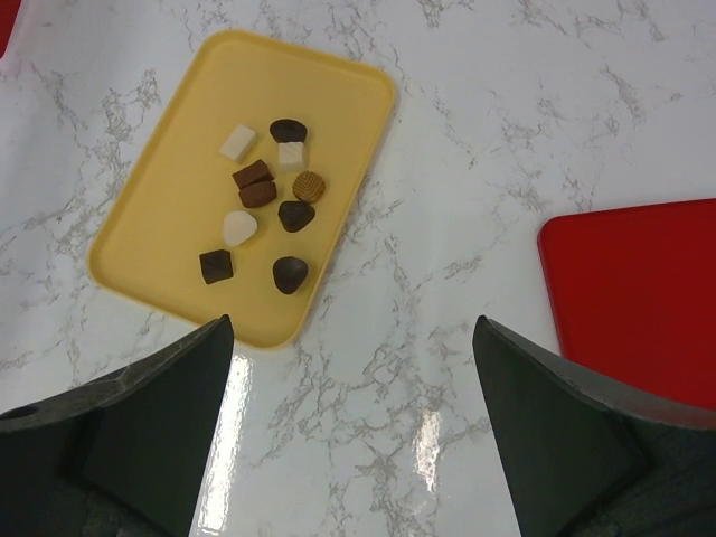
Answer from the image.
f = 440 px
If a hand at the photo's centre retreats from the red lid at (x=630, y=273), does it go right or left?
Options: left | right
left
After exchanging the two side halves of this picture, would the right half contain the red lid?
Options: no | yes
no
